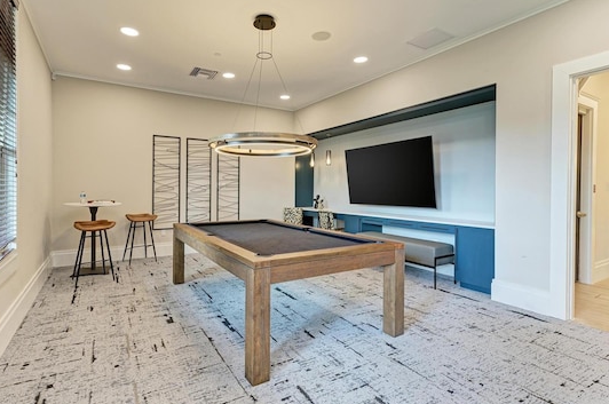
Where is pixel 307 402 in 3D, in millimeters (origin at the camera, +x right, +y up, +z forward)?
(8, -1084, 1845)

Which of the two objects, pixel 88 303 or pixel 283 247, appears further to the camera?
pixel 88 303

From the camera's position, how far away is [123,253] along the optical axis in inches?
199

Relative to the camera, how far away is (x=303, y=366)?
7.24 ft

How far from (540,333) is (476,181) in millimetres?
1964

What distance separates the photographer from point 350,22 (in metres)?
3.26

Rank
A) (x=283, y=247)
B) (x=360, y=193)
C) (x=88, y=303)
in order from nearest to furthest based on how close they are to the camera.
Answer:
1. (x=283, y=247)
2. (x=88, y=303)
3. (x=360, y=193)

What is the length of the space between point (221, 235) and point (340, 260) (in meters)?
1.39

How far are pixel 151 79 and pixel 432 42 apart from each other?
12.9 ft

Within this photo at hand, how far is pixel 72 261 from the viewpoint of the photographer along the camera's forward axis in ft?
15.2

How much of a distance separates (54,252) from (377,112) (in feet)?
16.6

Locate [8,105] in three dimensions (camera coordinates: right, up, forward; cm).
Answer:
(-234, 76, 240)

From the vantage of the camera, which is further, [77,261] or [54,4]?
[77,261]

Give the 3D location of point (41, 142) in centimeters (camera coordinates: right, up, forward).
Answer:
(-310, 70, 363)

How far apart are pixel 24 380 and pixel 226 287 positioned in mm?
2049

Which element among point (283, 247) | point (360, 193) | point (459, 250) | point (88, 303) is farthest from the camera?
point (360, 193)

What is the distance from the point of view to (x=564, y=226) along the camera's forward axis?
310 centimetres

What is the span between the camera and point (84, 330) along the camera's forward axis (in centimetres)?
258

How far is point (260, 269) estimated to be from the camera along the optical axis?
204cm

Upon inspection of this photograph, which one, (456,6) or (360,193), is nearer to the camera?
(456,6)

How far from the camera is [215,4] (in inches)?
112

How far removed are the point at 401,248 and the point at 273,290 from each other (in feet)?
5.56

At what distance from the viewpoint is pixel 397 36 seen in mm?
3604
